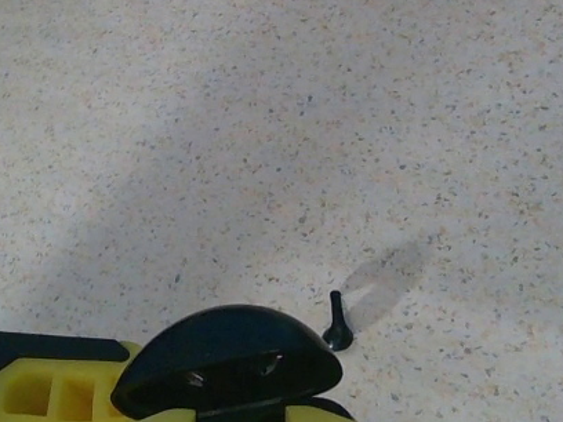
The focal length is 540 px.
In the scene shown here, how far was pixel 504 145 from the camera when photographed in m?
0.30

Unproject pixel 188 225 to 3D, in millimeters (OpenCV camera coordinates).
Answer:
(-60, 9, 344)

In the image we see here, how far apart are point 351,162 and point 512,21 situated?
12.2 centimetres

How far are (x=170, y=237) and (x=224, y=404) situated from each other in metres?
0.25

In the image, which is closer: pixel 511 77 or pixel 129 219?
pixel 511 77

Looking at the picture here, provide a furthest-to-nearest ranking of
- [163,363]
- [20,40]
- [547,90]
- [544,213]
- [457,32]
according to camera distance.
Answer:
[20,40], [457,32], [547,90], [544,213], [163,363]

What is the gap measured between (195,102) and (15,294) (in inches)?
7.46

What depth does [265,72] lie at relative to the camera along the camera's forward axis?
14.76 inches

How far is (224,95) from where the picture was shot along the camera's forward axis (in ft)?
1.25

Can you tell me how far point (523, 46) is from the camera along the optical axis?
1.038 ft

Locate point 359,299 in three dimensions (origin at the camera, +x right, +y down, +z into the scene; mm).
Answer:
(40, 47, 287)

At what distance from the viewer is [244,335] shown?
0.10 metres

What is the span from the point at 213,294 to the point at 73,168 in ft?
0.55

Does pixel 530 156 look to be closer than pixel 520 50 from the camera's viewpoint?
Yes

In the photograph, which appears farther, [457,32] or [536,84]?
[457,32]

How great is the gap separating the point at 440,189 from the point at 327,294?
0.08 metres

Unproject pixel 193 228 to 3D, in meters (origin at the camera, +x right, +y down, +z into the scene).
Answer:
(-0.056, 0.011, 0.342)

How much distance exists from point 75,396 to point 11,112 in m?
0.41

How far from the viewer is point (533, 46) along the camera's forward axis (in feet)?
1.03

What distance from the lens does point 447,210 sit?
0.957 feet

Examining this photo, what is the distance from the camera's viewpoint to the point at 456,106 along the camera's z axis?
12.40 inches

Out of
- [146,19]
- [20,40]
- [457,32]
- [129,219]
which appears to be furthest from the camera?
[20,40]

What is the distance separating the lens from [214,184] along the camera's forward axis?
13.82 inches
